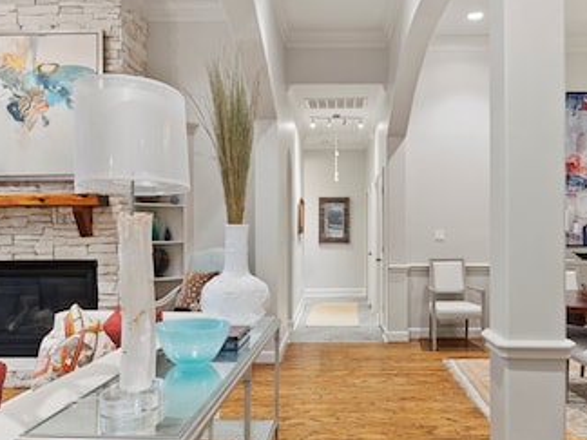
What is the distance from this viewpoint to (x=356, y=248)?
1136 centimetres

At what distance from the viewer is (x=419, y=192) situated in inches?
258

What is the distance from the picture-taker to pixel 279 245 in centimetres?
566

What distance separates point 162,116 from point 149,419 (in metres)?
0.77

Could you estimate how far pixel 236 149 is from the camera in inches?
93.9

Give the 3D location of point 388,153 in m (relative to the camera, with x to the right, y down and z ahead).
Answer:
(1.11, -0.76, 6.42)

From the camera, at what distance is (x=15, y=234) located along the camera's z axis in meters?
5.41

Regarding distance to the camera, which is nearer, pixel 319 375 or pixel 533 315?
pixel 533 315

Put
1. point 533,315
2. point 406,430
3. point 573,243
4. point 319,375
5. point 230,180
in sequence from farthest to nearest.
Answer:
1. point 573,243
2. point 319,375
3. point 406,430
4. point 230,180
5. point 533,315

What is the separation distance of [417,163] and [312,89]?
1497mm

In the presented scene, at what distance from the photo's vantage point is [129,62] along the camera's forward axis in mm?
5443

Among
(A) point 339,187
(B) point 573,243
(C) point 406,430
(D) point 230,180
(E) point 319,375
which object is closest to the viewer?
(D) point 230,180

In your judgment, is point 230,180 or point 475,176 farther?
point 475,176

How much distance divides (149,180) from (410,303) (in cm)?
536

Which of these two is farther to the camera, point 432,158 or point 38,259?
point 432,158

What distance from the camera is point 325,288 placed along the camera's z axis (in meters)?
11.3

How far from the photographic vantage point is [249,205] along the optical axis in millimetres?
5688

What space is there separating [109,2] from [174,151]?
4376mm

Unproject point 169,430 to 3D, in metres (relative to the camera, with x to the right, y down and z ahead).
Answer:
(-0.27, 0.47, 1.22)

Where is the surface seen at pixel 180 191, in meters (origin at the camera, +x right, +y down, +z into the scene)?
(-0.33, -0.08, 1.70)

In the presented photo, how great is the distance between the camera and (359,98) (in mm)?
7012

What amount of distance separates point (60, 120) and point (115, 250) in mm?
1262

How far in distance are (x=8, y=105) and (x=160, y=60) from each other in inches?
57.3
